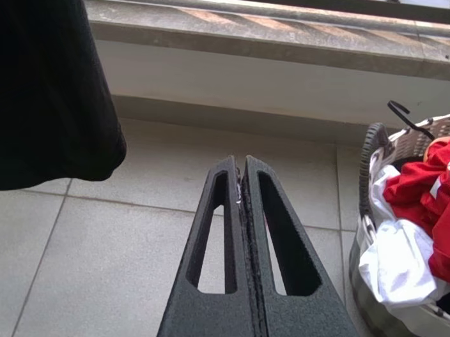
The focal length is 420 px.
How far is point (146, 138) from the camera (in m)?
1.018
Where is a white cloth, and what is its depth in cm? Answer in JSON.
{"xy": [394, 269], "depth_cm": 46.8}
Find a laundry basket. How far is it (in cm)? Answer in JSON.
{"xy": [420, 331], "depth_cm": 53.7}
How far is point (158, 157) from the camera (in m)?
0.988
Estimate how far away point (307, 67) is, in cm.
84.5
